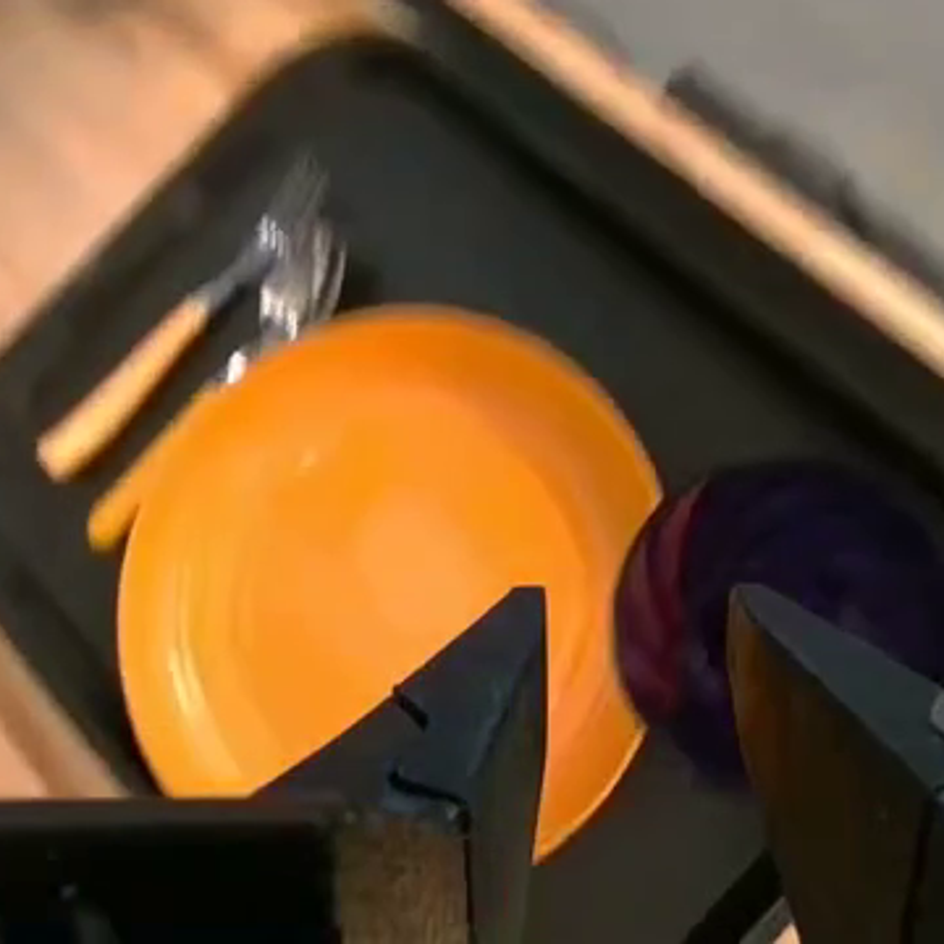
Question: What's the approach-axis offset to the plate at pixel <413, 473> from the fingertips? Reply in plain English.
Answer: Roughly 28.5 cm.

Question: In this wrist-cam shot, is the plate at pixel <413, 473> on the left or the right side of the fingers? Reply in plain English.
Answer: Left, no doubt.

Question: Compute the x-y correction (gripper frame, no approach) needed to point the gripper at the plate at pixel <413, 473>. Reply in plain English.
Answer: Shift 8.5 cm left and 8.7 cm down.

